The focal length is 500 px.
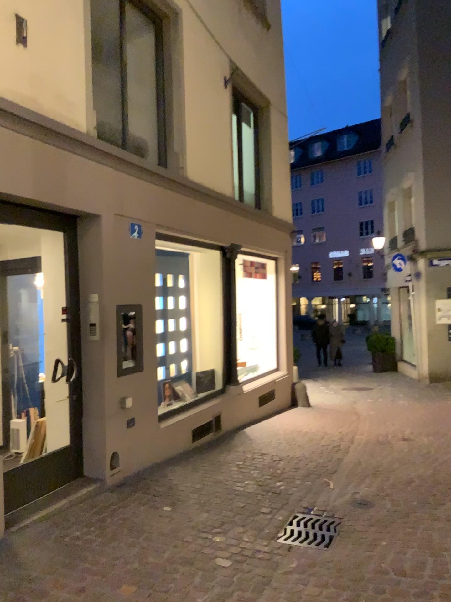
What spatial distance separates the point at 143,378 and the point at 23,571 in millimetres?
2255

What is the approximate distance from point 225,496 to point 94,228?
8.39 feet

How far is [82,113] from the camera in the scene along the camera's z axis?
13.7ft

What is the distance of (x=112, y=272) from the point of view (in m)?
4.60

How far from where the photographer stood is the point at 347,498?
415cm

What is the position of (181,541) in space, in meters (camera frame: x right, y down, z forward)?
(-0.29, 1.62, 3.27)

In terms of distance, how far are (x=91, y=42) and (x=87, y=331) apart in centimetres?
249

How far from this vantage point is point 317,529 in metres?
3.49

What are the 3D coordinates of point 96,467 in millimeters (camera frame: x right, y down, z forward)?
(-1121, 1516, 4336)

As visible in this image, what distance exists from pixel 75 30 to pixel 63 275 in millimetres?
2088

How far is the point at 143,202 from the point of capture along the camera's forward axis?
4883 mm

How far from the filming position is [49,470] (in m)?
4.03

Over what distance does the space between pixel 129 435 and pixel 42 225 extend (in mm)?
2078

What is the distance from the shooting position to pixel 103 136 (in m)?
4.35

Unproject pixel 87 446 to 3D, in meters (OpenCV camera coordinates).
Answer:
(-1.22, 1.34, 4.38)

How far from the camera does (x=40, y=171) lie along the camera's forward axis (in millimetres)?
3705

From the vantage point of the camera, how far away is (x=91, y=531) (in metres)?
3.40

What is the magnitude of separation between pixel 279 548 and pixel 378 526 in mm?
818
